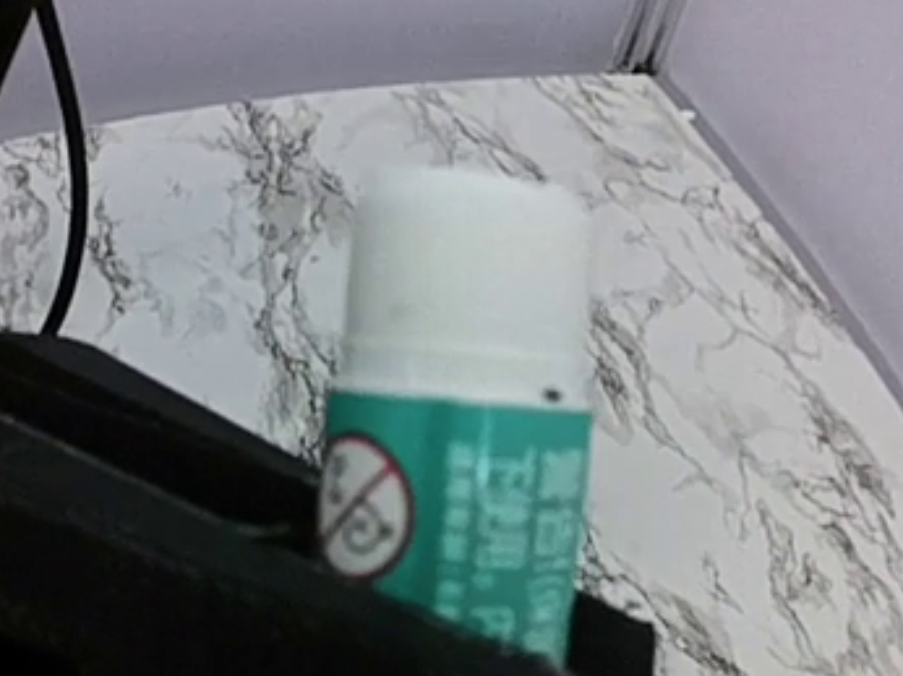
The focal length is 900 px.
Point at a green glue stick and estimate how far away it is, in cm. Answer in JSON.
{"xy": [455, 413], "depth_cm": 5.6}
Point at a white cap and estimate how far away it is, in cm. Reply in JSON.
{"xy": [468, 267], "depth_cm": 5.5}
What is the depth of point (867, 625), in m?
0.446
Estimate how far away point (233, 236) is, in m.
0.538
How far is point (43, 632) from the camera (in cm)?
5.3
